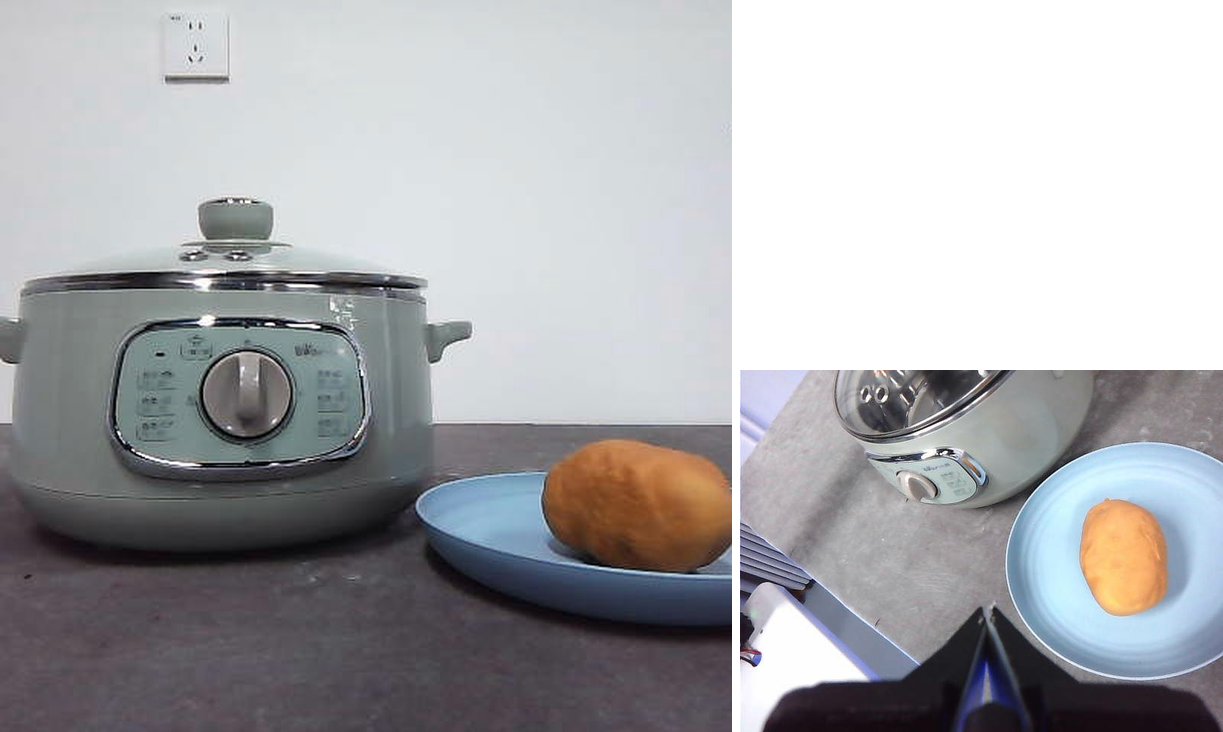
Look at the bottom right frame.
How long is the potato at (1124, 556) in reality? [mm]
88 mm
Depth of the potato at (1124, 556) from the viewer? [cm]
23.7 cm
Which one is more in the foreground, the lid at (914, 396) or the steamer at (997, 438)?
the steamer
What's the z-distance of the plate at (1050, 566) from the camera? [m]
0.317 m
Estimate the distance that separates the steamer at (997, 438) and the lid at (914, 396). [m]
0.183 m
